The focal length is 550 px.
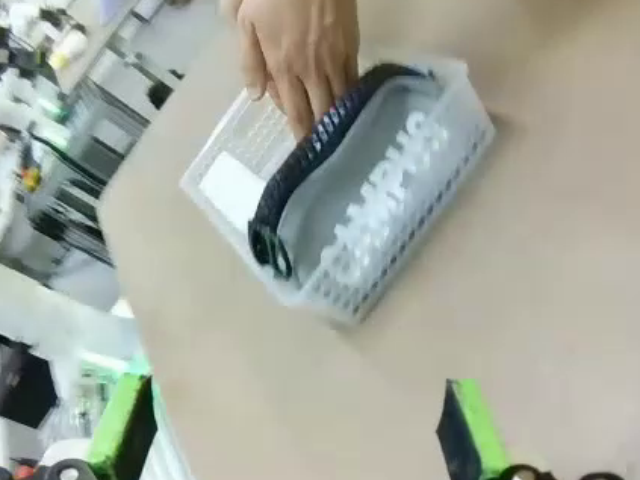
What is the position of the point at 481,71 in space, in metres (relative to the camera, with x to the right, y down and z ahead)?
(0.147, -0.147, 0.458)

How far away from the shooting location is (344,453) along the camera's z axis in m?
0.372

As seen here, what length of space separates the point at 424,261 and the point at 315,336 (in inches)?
4.39

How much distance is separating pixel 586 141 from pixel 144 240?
1.996 feet

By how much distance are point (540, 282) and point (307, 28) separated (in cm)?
25.8

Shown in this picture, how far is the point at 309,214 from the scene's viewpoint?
0.398 metres

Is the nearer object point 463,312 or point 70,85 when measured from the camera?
point 463,312

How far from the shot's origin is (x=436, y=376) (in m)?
0.354

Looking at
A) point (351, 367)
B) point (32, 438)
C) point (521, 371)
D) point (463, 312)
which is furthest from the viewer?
point (32, 438)

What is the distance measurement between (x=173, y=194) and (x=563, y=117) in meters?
0.556

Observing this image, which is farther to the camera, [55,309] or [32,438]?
[32,438]

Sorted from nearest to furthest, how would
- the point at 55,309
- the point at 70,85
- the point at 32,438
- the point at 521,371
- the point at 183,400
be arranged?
1. the point at 521,371
2. the point at 183,400
3. the point at 55,309
4. the point at 32,438
5. the point at 70,85

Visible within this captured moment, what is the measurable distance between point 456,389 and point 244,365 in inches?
15.00

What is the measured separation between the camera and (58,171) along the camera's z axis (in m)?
1.946

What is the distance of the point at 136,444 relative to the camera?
11.5 centimetres

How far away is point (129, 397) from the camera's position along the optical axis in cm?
11.8

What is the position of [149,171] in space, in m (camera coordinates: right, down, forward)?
(-0.285, -0.114, 0.878)

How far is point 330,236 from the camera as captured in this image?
0.400 m

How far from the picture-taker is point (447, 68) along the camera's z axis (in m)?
0.373

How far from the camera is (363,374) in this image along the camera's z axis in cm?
39.6

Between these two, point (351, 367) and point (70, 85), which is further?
point (70, 85)

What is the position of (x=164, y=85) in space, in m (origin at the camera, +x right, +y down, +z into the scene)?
(-0.683, -0.685, 2.285)

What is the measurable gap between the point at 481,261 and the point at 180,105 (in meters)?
0.700
